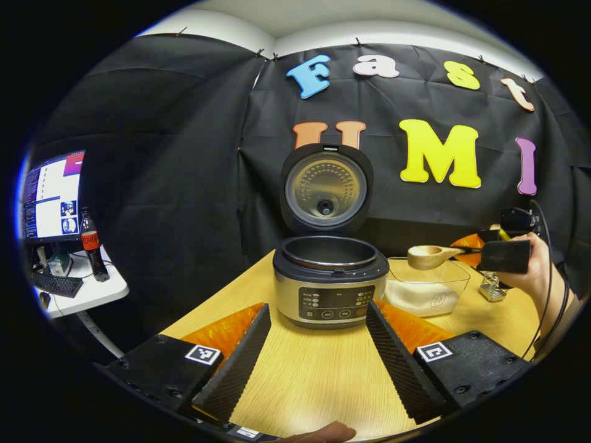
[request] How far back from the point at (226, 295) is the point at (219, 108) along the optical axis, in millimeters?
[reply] 344 mm
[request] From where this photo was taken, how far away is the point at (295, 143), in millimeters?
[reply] 793 mm
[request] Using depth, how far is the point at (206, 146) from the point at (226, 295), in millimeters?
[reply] 718 mm
